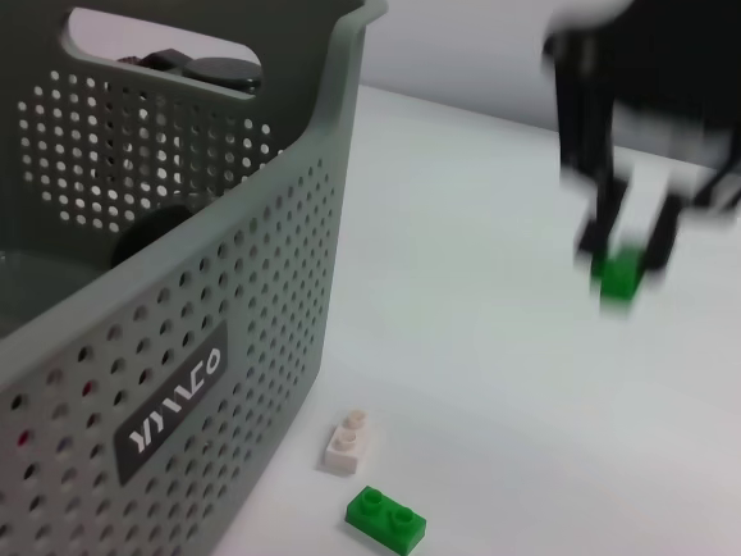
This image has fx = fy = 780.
Can I get the width of the white block at (346, 451)? [cm] Leave out the unit. 1.6
Tell me the distance from the viewpoint to the white block at (346, 451). [cm] Leave out the unit. 35.8
Can you estimate how long the small green block at (390, 523) is? [cm] Leave out the unit. 3.3
Estimate the small green block at (390, 523)'s real width, not how big it looks in the image. [cm] Leave out the unit. 1.7
